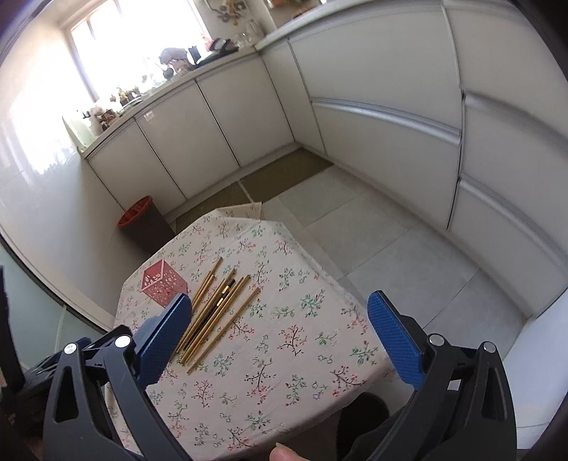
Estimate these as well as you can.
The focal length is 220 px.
Q1. Tell me how much more distant the pink holder seen at x=163, y=283 is than the tablecloth seen at x=284, y=354. (in m) Reply in plain English.
A1. 0.100 metres behind.

Q2. The spot at x=321, y=369 is how far from the camera? (in m) Reply in plain English.
A2. 0.290 metres or so.

Q3. Can you estimate how far the tablecloth seen at x=284, y=354 is from the pink holder seen at x=163, y=283? (in m) Reply in plain English.
A3. Roughly 0.299 metres in a straight line.

